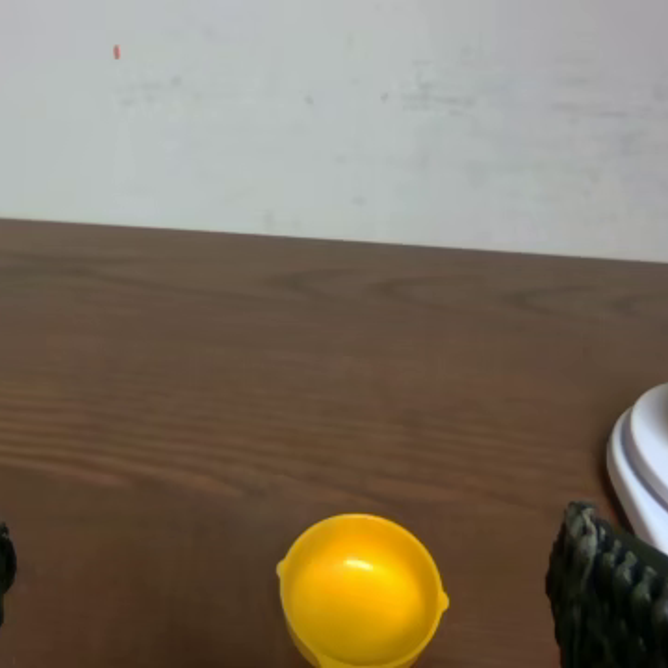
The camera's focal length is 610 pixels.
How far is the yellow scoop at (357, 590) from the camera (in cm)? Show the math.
Real size ≈ 6.5 cm
Opposite edges: (281, 590), (442, 590)
Size in the image = 442 - 281 = 161 px
Distance = focal length * real size / size in the image = 610 * 6.5 / 161 = 24.6 cm
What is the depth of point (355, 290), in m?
0.518
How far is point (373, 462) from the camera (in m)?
0.341
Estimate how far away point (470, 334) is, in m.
0.464
